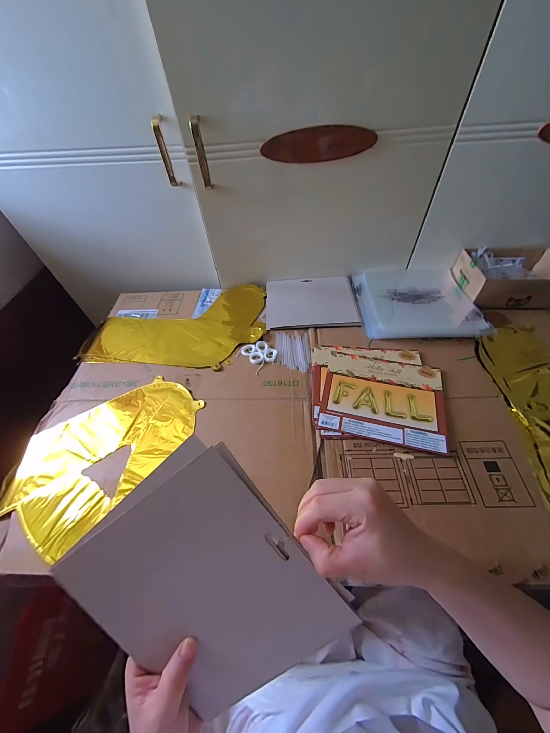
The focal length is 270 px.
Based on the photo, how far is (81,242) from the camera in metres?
0.72

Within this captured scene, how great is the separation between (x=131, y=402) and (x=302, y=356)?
328 mm

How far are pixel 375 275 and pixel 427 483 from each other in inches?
18.37

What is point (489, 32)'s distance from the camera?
38.4 cm

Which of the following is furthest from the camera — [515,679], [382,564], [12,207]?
[12,207]

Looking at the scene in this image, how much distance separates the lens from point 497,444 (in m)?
0.42

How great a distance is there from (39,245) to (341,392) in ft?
2.77

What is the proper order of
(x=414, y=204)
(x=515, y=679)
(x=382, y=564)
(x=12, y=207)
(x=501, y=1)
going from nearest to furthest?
1. (x=382, y=564)
2. (x=515, y=679)
3. (x=501, y=1)
4. (x=414, y=204)
5. (x=12, y=207)

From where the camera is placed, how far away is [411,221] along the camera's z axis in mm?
605

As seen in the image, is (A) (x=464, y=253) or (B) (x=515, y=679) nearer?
(B) (x=515, y=679)

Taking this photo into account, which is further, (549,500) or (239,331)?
(239,331)

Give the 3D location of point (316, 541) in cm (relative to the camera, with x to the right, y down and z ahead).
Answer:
(3.2, 13.6, 21.2)

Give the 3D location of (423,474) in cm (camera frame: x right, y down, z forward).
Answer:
(21.8, 15.8, 40.0)

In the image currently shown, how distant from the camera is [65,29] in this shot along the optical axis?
2.049 ft

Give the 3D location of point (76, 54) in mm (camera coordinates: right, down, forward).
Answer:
(-478, -751, 657)

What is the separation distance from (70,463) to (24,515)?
82 millimetres

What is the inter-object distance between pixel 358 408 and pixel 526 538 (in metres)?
0.26

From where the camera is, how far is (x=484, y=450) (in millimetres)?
416

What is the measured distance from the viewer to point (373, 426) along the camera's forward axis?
436mm

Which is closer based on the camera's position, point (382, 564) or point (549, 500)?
point (382, 564)

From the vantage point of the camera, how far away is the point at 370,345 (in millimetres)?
553

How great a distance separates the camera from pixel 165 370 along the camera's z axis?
538mm

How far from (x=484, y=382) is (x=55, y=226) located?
101.9 cm
